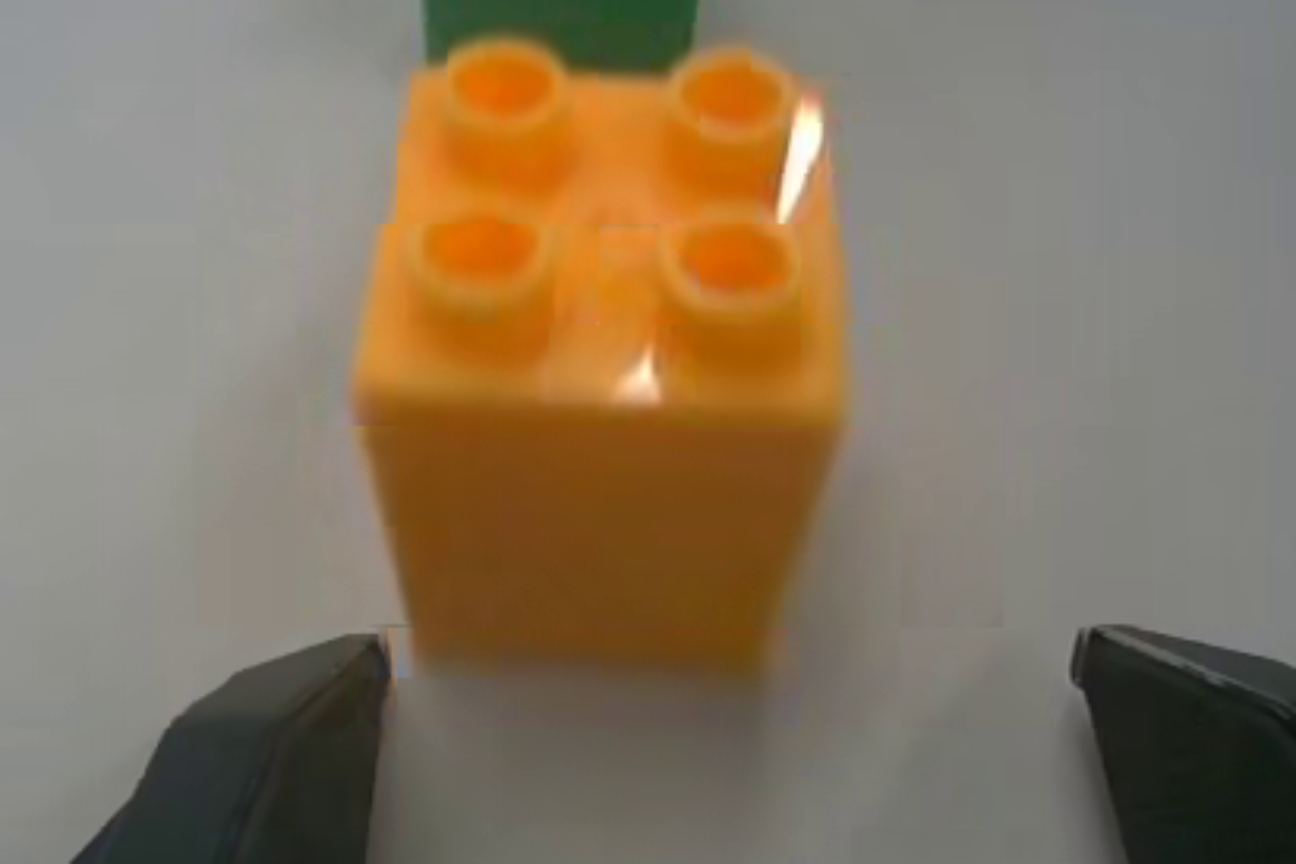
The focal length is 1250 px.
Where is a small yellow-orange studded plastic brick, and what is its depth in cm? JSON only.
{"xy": [603, 364], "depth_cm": 7.7}
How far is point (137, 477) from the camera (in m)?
0.109
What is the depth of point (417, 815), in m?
0.095
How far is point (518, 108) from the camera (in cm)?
9.0
